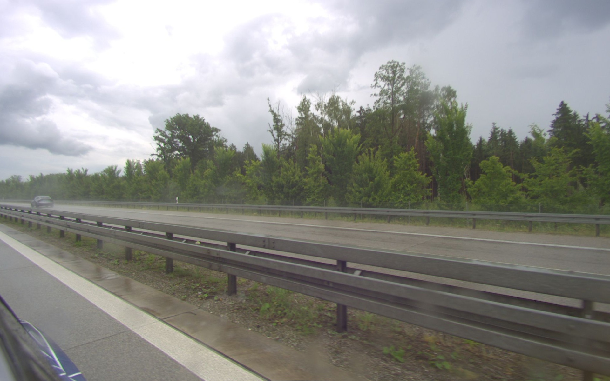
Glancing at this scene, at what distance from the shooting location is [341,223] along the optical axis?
1623cm

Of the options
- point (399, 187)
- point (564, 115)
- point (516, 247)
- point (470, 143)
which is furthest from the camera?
point (564, 115)

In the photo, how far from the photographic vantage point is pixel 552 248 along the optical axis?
348 inches

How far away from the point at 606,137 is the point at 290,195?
1793 centimetres

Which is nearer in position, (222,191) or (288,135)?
(222,191)

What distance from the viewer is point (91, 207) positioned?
46657 mm

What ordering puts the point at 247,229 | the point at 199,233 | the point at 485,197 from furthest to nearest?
the point at 485,197 > the point at 247,229 > the point at 199,233

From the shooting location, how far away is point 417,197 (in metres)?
18.8

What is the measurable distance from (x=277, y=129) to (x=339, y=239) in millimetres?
45702

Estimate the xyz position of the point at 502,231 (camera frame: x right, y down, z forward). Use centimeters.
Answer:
(807, 164, 1264)

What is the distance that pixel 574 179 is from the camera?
566 inches

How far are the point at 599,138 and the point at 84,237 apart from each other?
69.4 ft

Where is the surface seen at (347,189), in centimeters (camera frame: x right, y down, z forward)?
(313, -3, 2111)

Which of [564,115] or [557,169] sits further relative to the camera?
[564,115]

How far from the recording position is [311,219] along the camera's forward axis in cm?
1923

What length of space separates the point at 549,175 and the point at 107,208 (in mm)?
46861

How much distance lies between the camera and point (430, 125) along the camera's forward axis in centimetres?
6231

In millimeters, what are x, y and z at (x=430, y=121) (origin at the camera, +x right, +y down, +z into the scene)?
(25838, -13085, 62976)

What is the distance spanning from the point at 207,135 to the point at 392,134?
47.1 meters

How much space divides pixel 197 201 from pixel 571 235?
1206 inches

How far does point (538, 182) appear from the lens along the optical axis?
16044 millimetres

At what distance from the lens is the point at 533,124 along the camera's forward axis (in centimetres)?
1523

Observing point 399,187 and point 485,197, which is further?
point 399,187
